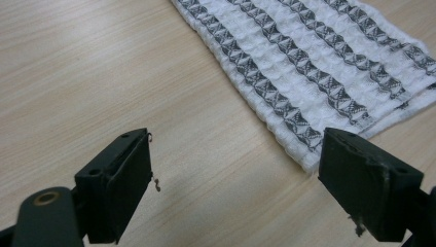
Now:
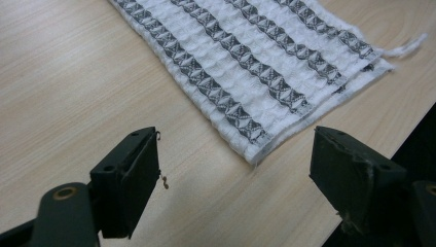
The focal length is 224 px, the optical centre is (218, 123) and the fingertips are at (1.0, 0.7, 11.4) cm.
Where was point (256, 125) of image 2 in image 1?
[315, 133]
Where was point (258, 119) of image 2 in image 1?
[316, 127]
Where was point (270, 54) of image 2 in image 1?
[328, 61]
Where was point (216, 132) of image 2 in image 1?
[271, 135]
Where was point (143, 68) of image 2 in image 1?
[195, 63]
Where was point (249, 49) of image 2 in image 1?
[307, 55]
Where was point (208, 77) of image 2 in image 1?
[264, 79]
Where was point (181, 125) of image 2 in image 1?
[233, 124]
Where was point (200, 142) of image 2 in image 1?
[252, 144]
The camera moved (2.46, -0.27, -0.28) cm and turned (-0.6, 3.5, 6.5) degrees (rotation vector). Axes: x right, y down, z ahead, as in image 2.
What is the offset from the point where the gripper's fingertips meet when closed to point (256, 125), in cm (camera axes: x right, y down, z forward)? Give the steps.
In image 1: (315, 133)
Lens distortion: small
With the camera's turn undone = (315, 133) rotated by (0.6, -3.5, -6.5) degrees = (300, 120)
Shift in x = 300 - 256 = 44 px
Pixels from centre = 300 - 218 = 82 px
Depth = (focal length × move right - pixels from centre × move ahead) / shift = (224 × 2.46 - 82 × (-0.28)) / 44 = (551.04 - (-22.96)) / 44 = 574 / 44 = 13.0 cm
Right of the camera = (x - centre x) × depth / focal length = (256 - 218) × 13.0 / 224 = 2.2 cm
Down from the camera = (y - centre y) × depth / focal length = (125 - 123) × 13.0 / 224 = 0.1 cm
From the fingertips = (right, down, depth) - fingertips = (2.2, 0.1, 13.0) - (1.0, 0.7, 11.4) = (1.2, -0.6, 1.6) cm
If I closed now, would that point be between the fingertips? no
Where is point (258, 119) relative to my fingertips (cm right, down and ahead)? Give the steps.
In image 1: (316, 127)
Lens distortion: small
With the camera's turn undone = (316, 127) rotated by (0.6, -3.5, -6.5) degrees = (300, 115)
Shift in x = 300 - 258 = 42 px
Pixels from centre = 300 - 218 = 82 px
Depth = (focal length × move right - pixels from centre × move ahead) / shift = (224 × 2.46 - 82 × (-0.28)) / 42 = (551.04 - (-22.96)) / 42 = 574 / 42 = 13.7 cm
Right of the camera = (x - centre x) × depth / focal length = (258 - 218) × 13.7 / 224 = 2.4 cm
Down from the camera = (y - centre y) × depth / focal length = (119 - 123) × 13.7 / 224 = -0.2 cm
From the fingertips = (right, down, depth) - fingertips = (2.4, -0.2, 13.7) - (1.0, 0.7, 11.4) = (1.4, -0.9, 2.3) cm
If I closed now, would that point be between the fingertips? no
